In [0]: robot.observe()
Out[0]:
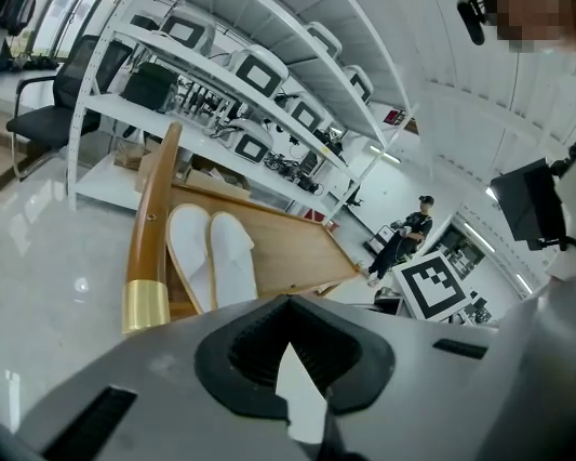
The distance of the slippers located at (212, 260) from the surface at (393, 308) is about twenty-four centimetres.
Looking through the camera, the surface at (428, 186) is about three hundred sixty-six centimetres away.
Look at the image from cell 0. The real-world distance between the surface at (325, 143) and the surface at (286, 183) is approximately fifty centimetres.
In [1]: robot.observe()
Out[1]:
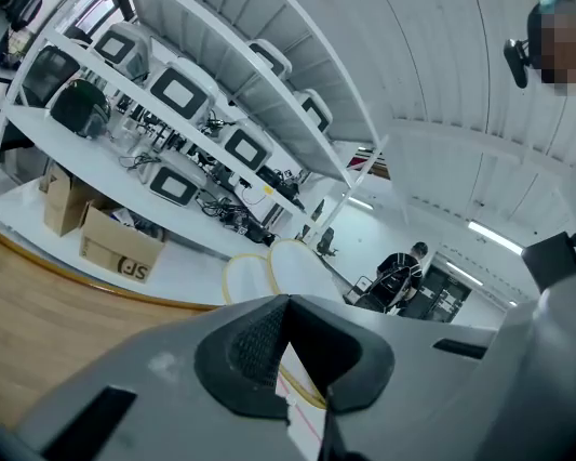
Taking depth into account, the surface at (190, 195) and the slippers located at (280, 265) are eighty-two centimetres apart.
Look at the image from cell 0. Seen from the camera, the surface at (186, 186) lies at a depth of thirty-four centimetres.
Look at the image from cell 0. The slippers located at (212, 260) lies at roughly twenty-four centimetres from the camera.
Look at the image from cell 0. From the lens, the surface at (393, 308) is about thirteen centimetres away.
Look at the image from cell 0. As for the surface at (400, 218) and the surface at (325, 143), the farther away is the surface at (400, 218).
